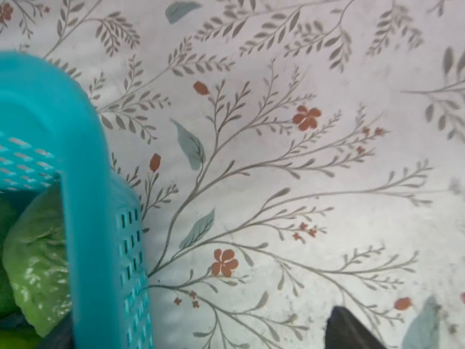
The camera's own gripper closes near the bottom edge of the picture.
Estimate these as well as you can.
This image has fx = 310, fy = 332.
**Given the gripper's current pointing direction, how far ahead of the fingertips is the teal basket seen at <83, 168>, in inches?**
0.5 inches.

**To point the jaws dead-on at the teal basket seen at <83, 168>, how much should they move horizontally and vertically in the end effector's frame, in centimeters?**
3.6 centimeters left; 4.6 centimeters up.

